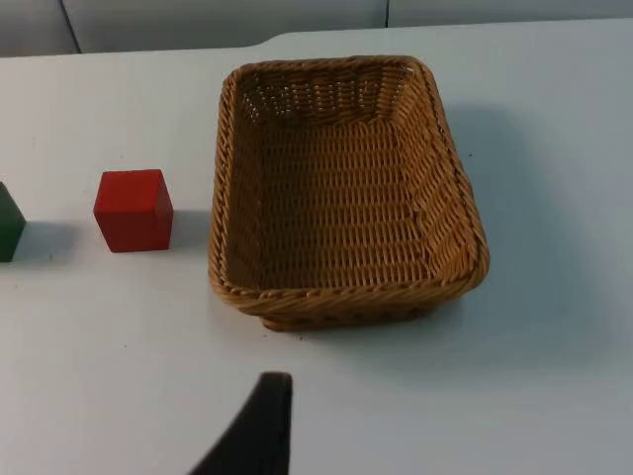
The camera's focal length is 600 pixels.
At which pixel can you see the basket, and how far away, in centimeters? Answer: (346, 188), 55.7 cm
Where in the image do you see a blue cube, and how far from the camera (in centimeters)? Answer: not in frame
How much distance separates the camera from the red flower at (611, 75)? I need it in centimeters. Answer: red flower not found
